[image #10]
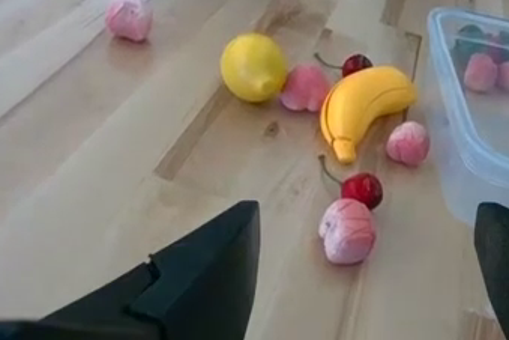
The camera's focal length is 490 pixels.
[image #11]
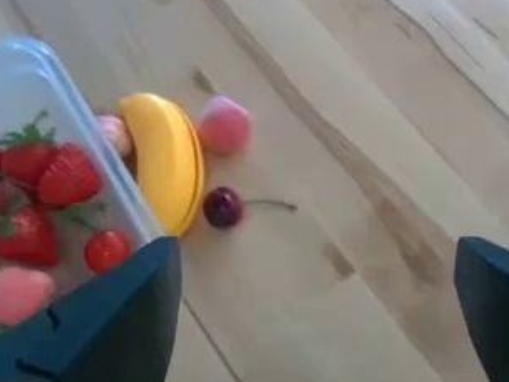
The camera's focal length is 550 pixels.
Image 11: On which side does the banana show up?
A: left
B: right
A: left
